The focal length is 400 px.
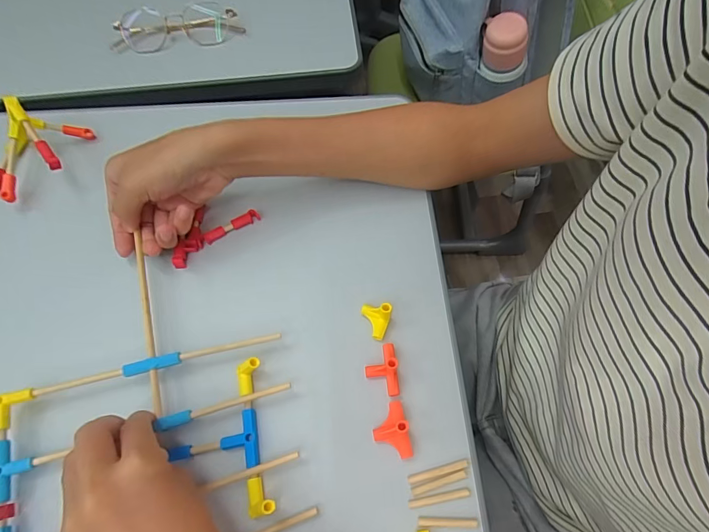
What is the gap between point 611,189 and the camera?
26.4 cm

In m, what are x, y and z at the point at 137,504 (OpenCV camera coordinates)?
(-0.113, 0.126, 0.212)

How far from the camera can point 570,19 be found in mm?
662

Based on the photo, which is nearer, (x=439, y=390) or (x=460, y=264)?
(x=439, y=390)

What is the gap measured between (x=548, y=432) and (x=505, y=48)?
576 millimetres

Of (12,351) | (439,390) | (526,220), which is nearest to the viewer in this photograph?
(439,390)

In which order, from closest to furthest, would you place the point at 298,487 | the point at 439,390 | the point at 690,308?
the point at 690,308
the point at 298,487
the point at 439,390

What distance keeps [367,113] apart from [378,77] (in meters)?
0.75

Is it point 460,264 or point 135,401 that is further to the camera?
point 460,264

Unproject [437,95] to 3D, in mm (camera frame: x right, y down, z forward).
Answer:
(160, -319, 774)

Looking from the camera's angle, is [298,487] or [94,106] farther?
[94,106]

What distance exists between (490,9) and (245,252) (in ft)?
1.79

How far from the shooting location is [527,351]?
1.244 ft

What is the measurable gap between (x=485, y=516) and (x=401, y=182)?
0.29 meters

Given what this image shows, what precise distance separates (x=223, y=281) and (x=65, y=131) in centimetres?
25.3

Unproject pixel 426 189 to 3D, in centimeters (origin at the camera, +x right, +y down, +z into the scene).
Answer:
(7.3, -7.5, 40.1)

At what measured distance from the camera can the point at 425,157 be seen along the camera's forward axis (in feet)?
1.23

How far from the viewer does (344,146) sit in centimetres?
36.3

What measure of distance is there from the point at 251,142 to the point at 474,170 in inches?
7.91

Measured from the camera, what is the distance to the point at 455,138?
0.36 meters

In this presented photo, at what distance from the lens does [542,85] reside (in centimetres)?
30.8

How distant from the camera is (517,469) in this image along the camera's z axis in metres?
0.42

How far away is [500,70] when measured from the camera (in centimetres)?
67.2
